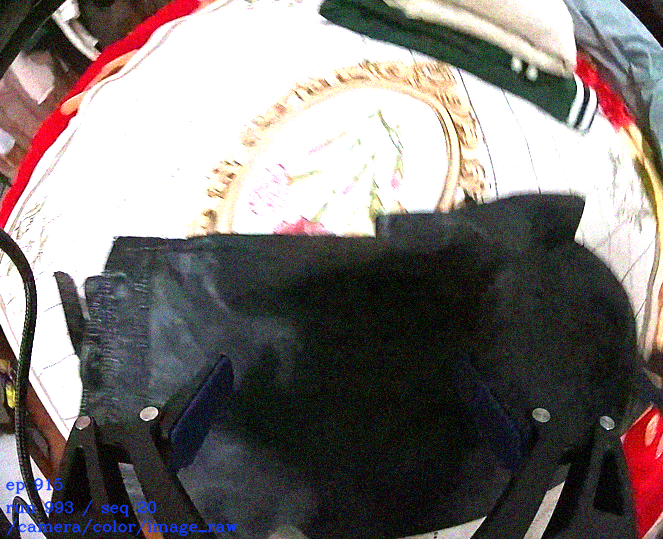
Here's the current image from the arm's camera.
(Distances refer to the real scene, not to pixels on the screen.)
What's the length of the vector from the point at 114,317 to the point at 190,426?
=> 6.2 inches
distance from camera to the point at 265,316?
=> 6.1 inches
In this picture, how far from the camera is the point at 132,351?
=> 6.0 inches
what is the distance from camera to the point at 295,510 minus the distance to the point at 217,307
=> -2.3 inches
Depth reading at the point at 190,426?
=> 2.6 inches
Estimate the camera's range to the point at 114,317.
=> 6.3 inches
